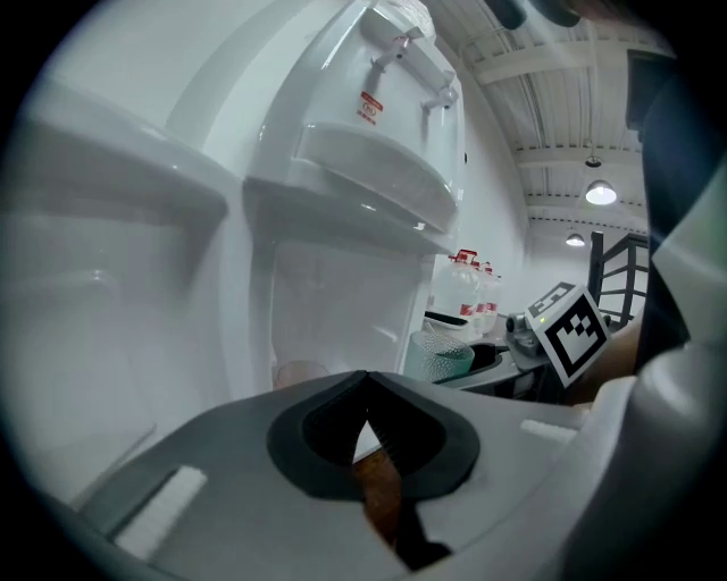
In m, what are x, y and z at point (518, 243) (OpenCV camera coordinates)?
(3.205, -0.983, 2.829)

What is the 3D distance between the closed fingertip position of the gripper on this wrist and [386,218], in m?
0.133

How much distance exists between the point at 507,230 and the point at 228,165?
3070mm

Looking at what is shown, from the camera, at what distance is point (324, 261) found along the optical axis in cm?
33.7

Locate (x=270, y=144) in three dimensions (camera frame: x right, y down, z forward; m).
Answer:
(-0.065, -0.100, 0.087)

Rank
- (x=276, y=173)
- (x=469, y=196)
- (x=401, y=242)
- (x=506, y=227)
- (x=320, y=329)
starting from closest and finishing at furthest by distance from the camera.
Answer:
(x=276, y=173), (x=401, y=242), (x=320, y=329), (x=469, y=196), (x=506, y=227)

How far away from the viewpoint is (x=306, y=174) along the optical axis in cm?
10.5

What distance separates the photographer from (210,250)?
82 millimetres

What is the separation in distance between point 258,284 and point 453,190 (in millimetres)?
319

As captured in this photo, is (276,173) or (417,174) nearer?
(276,173)

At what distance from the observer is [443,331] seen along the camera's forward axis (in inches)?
23.54

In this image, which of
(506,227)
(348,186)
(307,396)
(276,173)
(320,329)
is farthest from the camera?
(506,227)

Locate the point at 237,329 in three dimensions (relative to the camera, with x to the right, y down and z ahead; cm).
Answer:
(-10.2, 3.2, 11.6)

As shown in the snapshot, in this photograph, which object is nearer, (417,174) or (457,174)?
(417,174)

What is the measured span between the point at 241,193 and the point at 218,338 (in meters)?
0.101

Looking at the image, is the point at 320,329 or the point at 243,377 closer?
the point at 243,377

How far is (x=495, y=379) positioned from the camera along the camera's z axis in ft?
0.386

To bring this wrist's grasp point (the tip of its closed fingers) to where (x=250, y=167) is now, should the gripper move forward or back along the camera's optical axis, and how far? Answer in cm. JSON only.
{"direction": "back", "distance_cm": 2.5}

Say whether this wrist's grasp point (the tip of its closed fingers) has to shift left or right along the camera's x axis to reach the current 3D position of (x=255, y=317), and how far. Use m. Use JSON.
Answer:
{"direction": "left", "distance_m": 0.106}

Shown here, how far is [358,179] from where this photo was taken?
0.127 metres

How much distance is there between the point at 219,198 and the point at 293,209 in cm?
6.3

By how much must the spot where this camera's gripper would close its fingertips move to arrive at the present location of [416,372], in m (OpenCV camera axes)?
(0.048, 0.039, 0.065)

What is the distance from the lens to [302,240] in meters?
0.163

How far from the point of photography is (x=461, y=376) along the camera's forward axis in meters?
0.144

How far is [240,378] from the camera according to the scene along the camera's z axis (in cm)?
12.1

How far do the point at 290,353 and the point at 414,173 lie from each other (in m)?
0.369

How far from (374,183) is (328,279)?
0.245m
